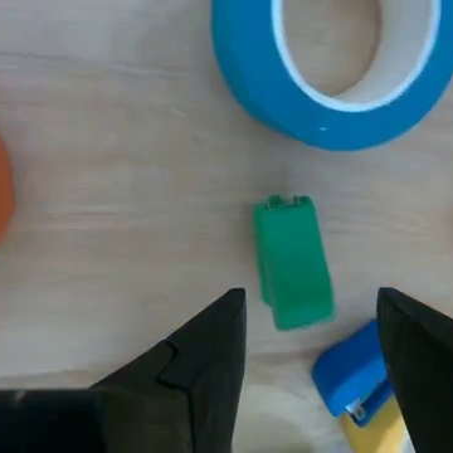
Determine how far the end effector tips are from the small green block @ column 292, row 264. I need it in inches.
0.5

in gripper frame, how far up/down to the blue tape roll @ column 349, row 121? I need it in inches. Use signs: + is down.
-1.8

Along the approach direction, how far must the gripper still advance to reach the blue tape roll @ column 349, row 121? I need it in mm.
7

